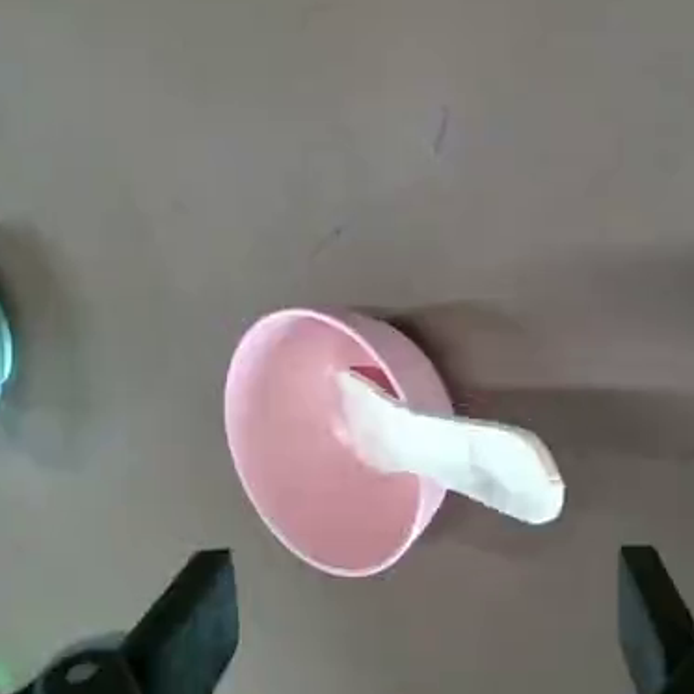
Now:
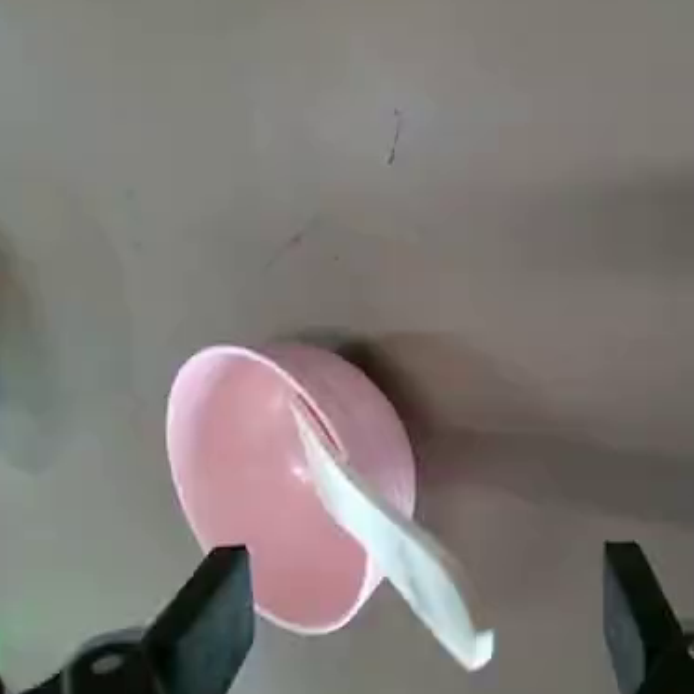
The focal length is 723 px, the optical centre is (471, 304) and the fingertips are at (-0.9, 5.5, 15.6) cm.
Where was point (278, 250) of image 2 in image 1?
[321, 241]
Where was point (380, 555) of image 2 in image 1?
[440, 472]
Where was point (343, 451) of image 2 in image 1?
[398, 394]
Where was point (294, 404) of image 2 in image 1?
[344, 366]
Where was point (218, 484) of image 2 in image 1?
[271, 444]
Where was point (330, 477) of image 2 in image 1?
[382, 421]
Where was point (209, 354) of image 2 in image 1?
[275, 317]
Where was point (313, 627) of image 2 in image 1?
[359, 570]
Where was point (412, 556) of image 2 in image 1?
[481, 444]
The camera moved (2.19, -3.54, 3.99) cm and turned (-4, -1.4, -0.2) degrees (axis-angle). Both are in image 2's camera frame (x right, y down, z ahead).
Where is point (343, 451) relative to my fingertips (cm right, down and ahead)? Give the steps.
In image 1: (398, 394)
Lens distortion: small
With the camera's turn undone = (398, 394) rotated by (4, 1.4, 0.2) degrees = (416, 343)
Parallax in y = 343 - 451 = -108 px
Pixels from centre = 343 - 304 = 39 px
Depth = (focal length * move down - pixels from centre * move ahead) / parallax = (723 * (-3.54) - 39 * 3.99) / (-108) = (-2559.42 - 155.61) / (-108) = -2715.03 / (-108) = 25.1 cm
Right of the camera = (x - centre x) * depth / focal length = (343 - 471) * 25.1 / 723 = -4.4 cm
Down from the camera = (y - centre y) * depth / focal length = (451 - 304) * 25.1 / 723 = 5.1 cm
Offset = (right, down, depth) - fingertips = (-4.4, 5.1, 25.1) - (-0.9, 5.5, 15.6) = (-3.5, -0.4, 9.5) cm
Is that point where the fingertips would close? no
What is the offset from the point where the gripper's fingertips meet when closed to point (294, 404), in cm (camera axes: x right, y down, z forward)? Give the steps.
In image 1: (344, 366)
Lens distortion: small
With the camera's turn undone = (344, 366) rotated by (4, 1.4, 0.2) degrees = (362, 315)
Parallax in y = 315 - 404 = -89 px
Pixels from centre = 315 - 304 = 11 px
Depth = (focal length * move down - pixels from centre * move ahead) / parallax = (723 * (-3.54) - 11 * 3.99) / (-89) = (-2559.42 - 43.89) / (-89) = -2603.31 / (-89) = 29.3 cm
Right of the camera = (x - centre x) * depth / focal length = (294 - 471) * 29.3 / 723 = -7.2 cm
Down from the camera = (y - centre y) * depth / focal length = (404 - 304) * 29.3 / 723 = 4.1 cm
Offset = (right, down, depth) - fingertips = (-7.2, 4.1, 29.3) - (-0.9, 5.5, 15.6) = (-6.3, -1.4, 13.7) cm
Is that point where the fingertips would close? no
